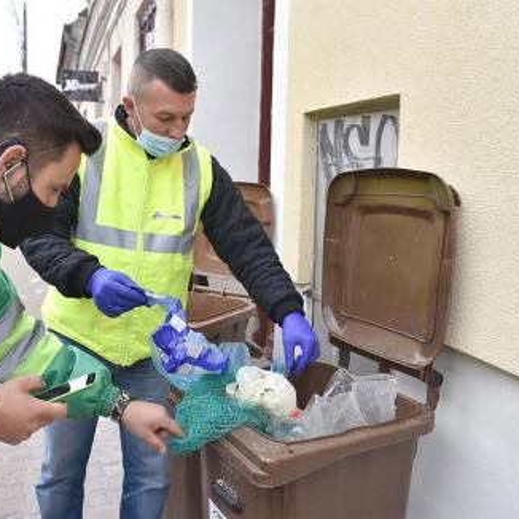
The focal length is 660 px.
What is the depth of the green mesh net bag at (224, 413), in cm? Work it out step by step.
Endpoints: (170, 446), (270, 417)
Actual size ≈ 28.0 cm
Apparent size = √((270 − 170)² + (446 − 417)²) = 104 px
Depth = focal length × actual size / apparent size = 660 × 28.0 / 104 = 177.7 cm
